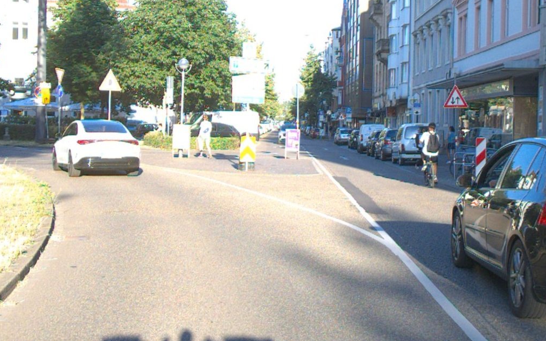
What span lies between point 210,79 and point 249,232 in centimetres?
3915

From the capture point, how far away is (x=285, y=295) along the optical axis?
313 inches

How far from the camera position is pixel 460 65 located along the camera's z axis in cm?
4684

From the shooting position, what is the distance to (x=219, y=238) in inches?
471

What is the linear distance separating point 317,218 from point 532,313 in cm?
772

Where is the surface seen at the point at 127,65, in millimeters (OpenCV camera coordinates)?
(-8303, -5690, 49351)

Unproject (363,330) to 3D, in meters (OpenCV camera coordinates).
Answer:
(0.68, 1.15, 6.65)

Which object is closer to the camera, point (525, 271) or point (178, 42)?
point (525, 271)

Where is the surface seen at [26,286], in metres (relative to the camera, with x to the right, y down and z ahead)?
(-2.36, 1.05, 8.39)

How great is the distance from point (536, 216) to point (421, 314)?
1208 millimetres

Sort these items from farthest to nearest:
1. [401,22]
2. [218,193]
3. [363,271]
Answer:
[401,22] → [218,193] → [363,271]

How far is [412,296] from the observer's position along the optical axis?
8026 mm

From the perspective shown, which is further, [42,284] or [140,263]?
[140,263]

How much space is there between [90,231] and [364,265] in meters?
4.44

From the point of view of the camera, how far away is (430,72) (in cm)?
5619

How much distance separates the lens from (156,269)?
917 cm

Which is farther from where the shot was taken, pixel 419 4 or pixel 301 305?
pixel 419 4

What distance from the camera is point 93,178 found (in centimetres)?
2285

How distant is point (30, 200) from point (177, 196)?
3.41 metres

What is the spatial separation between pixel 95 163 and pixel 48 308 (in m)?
14.8

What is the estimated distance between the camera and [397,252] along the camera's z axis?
10726 mm

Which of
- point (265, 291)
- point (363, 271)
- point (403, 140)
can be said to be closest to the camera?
point (265, 291)

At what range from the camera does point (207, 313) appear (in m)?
7.24
